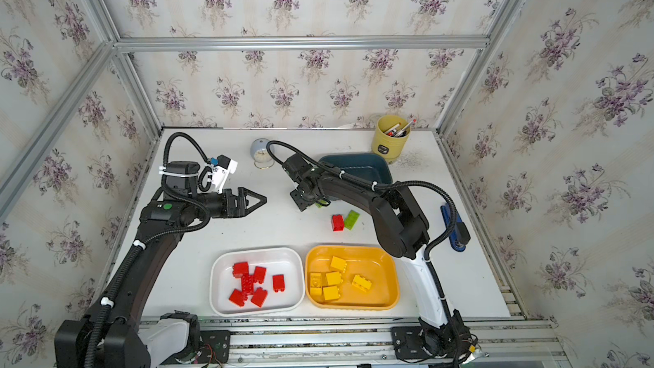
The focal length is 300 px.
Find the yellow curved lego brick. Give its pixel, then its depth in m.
(315, 280), 0.851 m
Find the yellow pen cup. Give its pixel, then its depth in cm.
(392, 133), 108.2 cm
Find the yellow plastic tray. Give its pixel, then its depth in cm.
(338, 278), 82.9 cm
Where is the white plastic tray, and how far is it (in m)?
(242, 281), 0.814 m
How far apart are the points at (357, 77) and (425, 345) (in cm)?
86.6
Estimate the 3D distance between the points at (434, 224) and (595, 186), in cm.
40.1
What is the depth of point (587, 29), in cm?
70.5
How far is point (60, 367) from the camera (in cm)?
38.4
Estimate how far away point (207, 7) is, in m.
0.952
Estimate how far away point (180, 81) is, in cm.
114.2
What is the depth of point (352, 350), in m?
0.741
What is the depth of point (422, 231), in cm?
60.3
